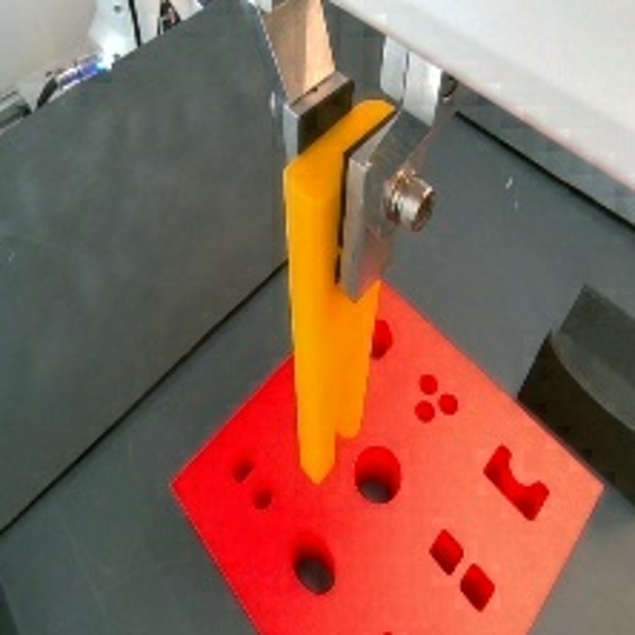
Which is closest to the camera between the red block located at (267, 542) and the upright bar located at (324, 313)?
upright bar

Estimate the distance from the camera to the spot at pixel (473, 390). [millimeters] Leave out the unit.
366

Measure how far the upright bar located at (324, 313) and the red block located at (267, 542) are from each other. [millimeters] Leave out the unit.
205

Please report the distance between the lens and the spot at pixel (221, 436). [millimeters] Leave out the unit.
356

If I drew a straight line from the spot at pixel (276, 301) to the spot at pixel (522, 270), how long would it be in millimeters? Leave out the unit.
267

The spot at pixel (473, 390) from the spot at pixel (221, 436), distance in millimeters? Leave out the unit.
206

